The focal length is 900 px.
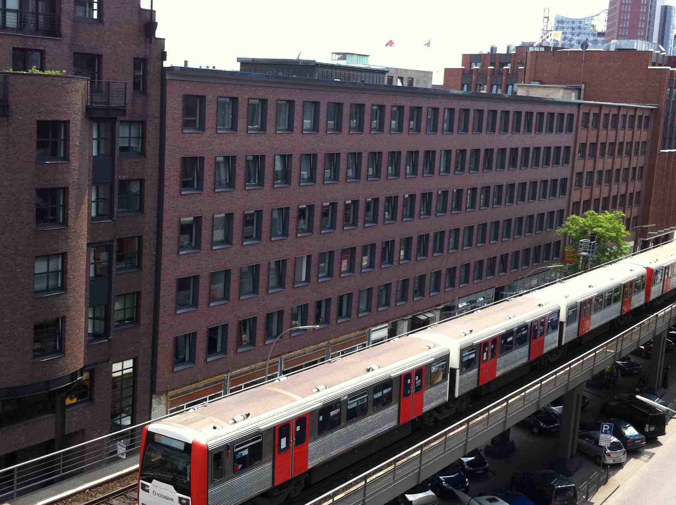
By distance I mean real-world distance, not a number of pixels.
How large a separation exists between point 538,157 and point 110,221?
45124mm

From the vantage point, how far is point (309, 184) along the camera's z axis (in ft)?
175

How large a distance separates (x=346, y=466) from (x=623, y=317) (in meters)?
32.4

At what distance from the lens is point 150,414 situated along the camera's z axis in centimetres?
4646

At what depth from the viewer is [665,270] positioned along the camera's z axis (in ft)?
207

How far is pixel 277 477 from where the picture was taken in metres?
29.0

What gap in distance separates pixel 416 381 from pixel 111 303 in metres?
15.3

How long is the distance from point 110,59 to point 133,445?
1764cm

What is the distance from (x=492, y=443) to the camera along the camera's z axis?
50.4m

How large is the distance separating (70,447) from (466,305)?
141ft

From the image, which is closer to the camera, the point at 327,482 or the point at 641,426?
the point at 327,482

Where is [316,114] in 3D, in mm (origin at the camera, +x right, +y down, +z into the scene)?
(-1256, -8113, 53042)

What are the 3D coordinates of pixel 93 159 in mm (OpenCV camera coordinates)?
(-10823, -4120, 40365)

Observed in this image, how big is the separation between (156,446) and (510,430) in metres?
31.0

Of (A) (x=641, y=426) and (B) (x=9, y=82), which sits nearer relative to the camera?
(B) (x=9, y=82)

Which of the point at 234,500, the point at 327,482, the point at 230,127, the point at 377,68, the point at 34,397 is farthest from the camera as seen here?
the point at 377,68

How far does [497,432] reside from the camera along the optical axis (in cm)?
3767

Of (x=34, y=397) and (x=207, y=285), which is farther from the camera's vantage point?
(x=207, y=285)

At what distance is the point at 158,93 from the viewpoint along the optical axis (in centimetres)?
4368

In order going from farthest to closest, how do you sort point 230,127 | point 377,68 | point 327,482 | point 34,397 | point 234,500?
1. point 377,68
2. point 230,127
3. point 34,397
4. point 327,482
5. point 234,500

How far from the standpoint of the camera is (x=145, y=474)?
27067 mm

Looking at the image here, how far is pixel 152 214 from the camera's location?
4471 cm

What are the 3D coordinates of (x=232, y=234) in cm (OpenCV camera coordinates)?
(-568, -97, 4887)
